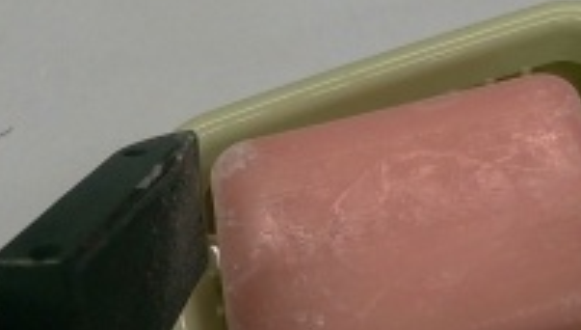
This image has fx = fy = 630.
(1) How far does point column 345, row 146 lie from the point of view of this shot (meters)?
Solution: approx. 0.120 meters
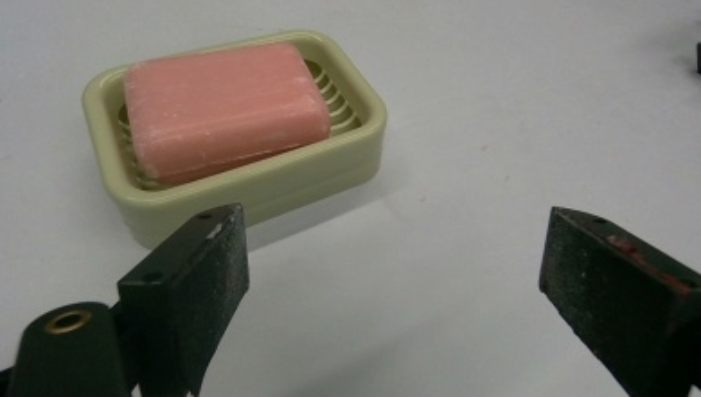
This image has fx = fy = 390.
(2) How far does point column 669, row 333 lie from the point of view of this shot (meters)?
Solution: approx. 0.062 meters
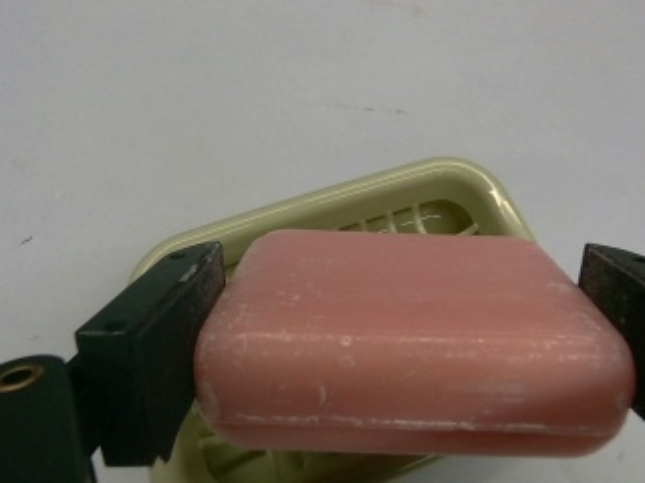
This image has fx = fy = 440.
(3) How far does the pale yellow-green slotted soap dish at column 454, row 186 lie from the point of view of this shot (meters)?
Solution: approx. 0.144 meters
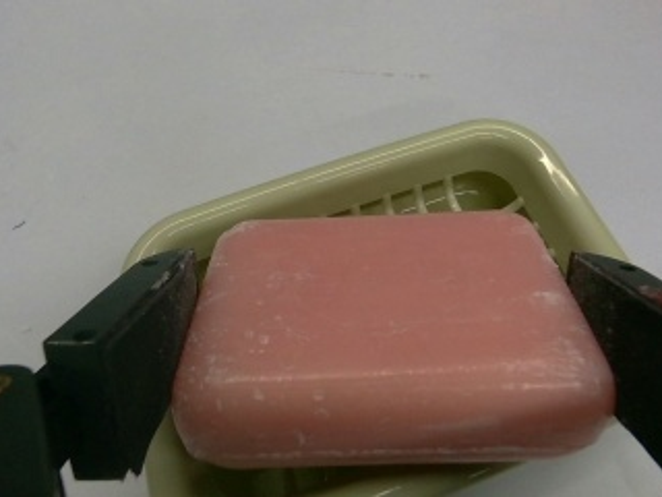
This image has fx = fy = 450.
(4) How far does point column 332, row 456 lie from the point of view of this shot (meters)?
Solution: approx. 0.072 meters
